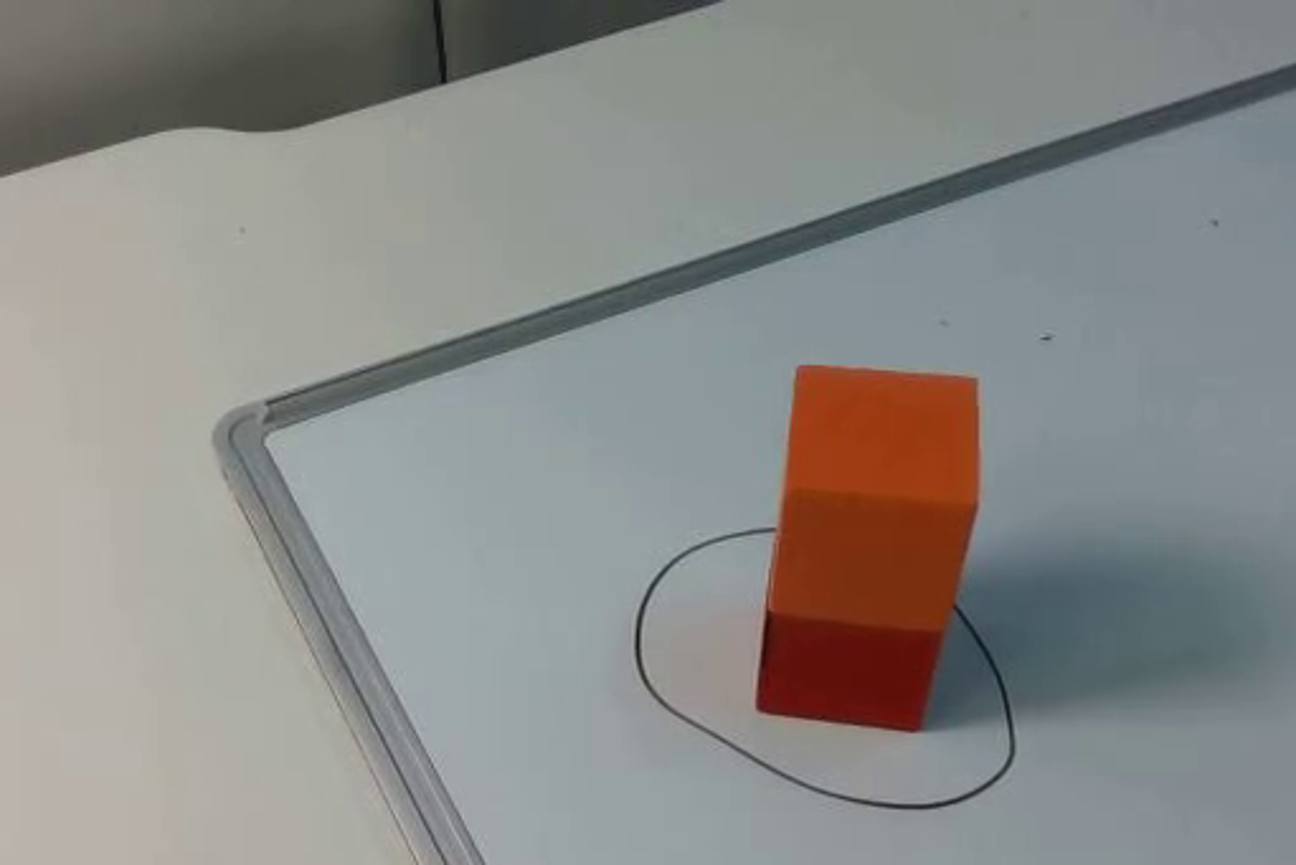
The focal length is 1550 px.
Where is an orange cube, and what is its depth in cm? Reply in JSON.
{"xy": [878, 495], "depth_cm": 39.9}
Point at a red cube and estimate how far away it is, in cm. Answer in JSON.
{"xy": [853, 665], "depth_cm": 45.1}
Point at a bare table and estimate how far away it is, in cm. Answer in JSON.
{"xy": [19, 714], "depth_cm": 50.1}
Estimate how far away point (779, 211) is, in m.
0.666
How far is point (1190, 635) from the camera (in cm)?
49.0
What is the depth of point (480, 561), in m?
0.528
